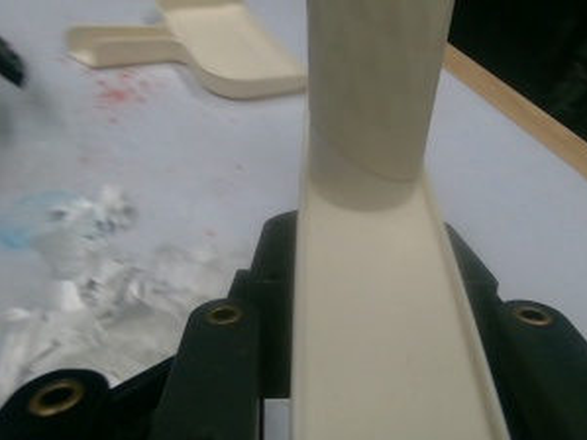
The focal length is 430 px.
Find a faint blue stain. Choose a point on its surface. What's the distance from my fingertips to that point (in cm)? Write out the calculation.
Where the fingertips would meet: pixel (352, 268), depth: about 11.2 cm
Faint blue stain: pixel (26, 219), depth: about 22.8 cm
Forward = object depth - fingertip depth = 22.8 - 11.2 = 11.6 cm
Right of the fingertips: about -16.6 cm
Down from the fingertips: about -1.8 cm
Distance = sqrt(forward^2 + right^2 + down^2) = sqrt(11.6^2 + (-16.6)^2 + (-1.8)^2) = 20.3 cm
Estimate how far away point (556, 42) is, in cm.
149.9
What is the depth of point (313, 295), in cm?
7.9
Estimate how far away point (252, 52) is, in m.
0.393
